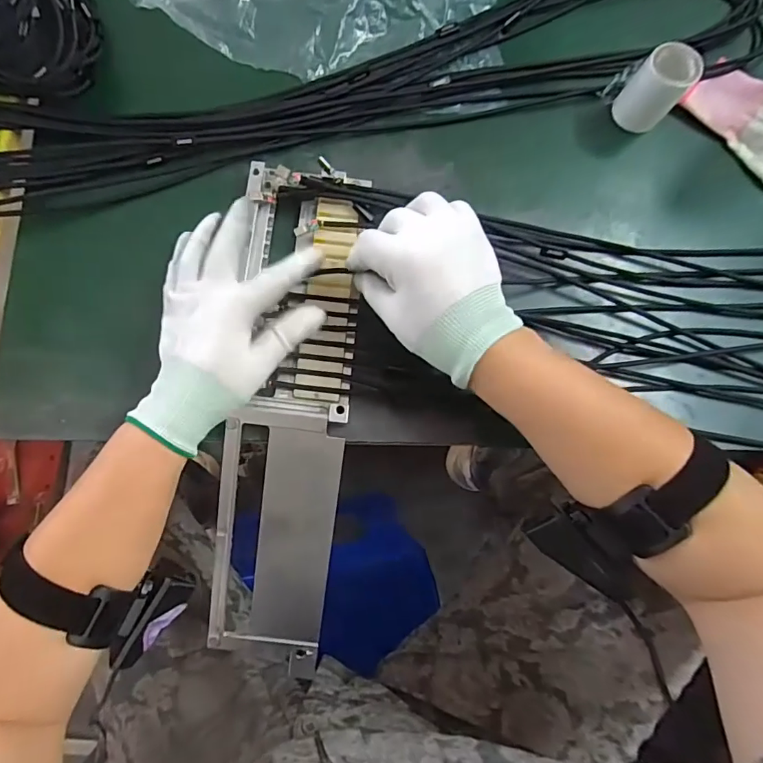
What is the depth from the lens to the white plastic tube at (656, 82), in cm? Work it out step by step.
Opposite edges: (693, 48), (618, 127)
Real span across the view ≈ 8.9 cm
Span in the image = √((693 − 618)² + (127 − 48)²) = 109 px
Focal length ≈ 480 px
Depth = focal length × real span ÷ span in the image = 480 × 8.9 ÷ 109 = 39.2 cm
